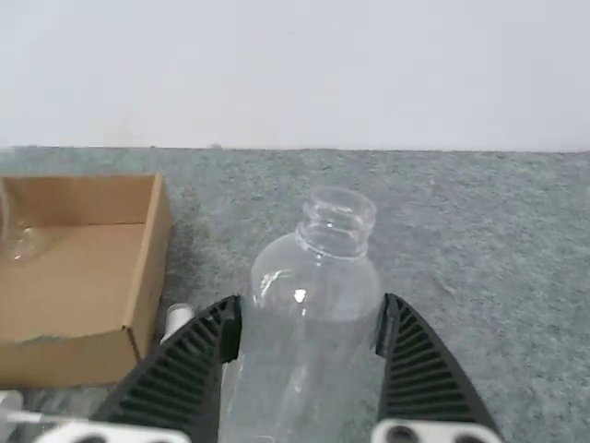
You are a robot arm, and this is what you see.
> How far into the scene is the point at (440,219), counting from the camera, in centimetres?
39.5 cm
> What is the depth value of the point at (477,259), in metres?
0.356 m
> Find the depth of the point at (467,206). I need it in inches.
16.3 in
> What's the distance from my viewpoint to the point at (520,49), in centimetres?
43.4 cm
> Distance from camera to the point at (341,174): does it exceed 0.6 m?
no
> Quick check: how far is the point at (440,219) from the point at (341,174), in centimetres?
11.1 cm
